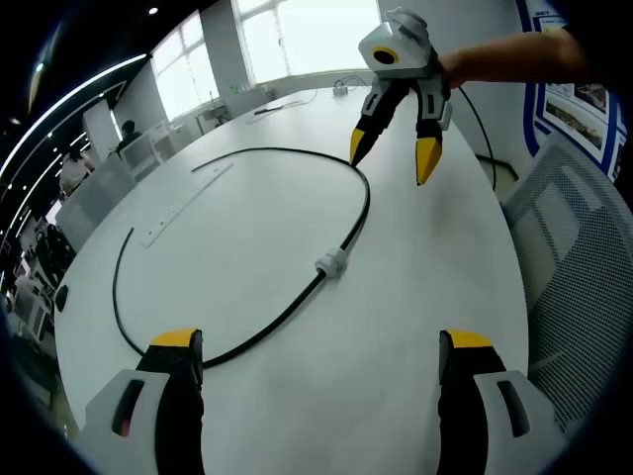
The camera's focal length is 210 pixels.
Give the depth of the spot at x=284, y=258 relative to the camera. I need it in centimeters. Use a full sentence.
The estimated depth of the spot at x=284, y=258 from the camera is 22.3 cm.
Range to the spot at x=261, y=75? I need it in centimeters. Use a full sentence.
The picture puts the spot at x=261, y=75 at a depth of 203.7 cm.
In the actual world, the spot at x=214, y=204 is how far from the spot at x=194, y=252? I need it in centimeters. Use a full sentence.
The distance of the spot at x=214, y=204 from the spot at x=194, y=252 is about 11.0 cm.
